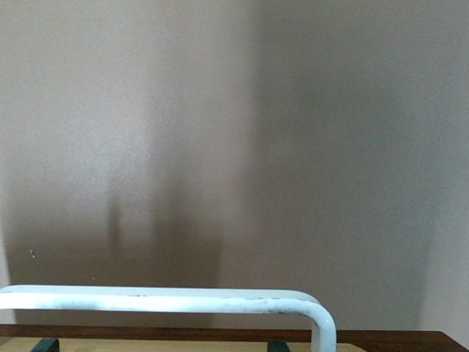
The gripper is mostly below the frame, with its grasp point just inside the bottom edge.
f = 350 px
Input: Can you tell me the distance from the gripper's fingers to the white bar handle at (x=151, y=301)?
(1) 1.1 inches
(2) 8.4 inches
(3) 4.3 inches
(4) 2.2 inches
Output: 1
